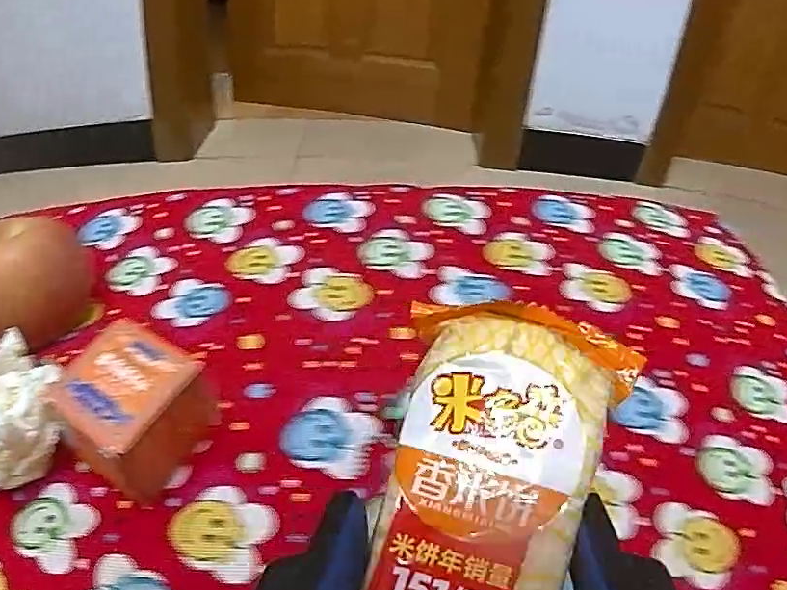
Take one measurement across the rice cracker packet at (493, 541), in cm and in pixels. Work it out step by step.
Real span: about 3.6 cm
Opposite edges: (378, 515), (569, 558)
Span in pixels = sqrt((569 - 378)^2 + (558 - 515)^2) = 196 px
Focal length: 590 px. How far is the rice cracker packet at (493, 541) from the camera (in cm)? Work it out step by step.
Distance from the camera = focal length * real span / span in pixels = 590 * 3.6 / 196 = 10.8 cm
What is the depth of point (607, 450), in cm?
24.7
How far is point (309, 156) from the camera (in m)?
1.461
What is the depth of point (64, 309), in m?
0.239
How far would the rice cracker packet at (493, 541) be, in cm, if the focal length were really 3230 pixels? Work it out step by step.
Distance from the camera = focal length * real span / span in pixels = 3230 * 3.6 / 196 = 59.3 cm
